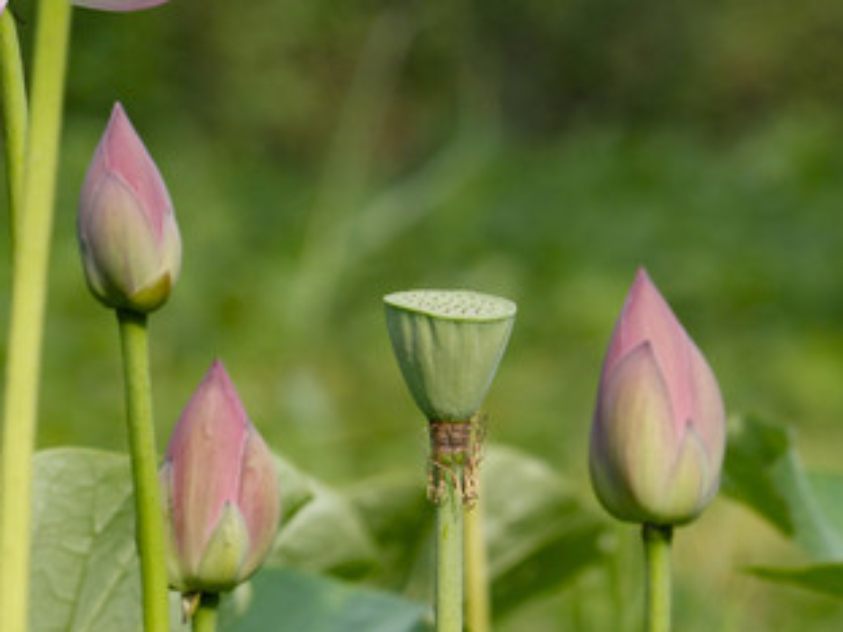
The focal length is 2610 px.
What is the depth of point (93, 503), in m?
1.50
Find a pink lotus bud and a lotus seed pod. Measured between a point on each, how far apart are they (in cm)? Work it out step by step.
Pink lotus bud: pixel (655, 417), depth: about 123.0 cm
Lotus seed pod: pixel (449, 347), depth: about 113.3 cm
Gap in the image plane: about 10.3 cm
Depth gap = 123.0 - 113.3 = 9.7 cm
Distance = sqrt(gap in the image plane^2 + depth gap^2) = sqrt(10.3^2 + 9.7^2) = 14.1 cm
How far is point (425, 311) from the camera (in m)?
1.13
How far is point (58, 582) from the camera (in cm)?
148.4
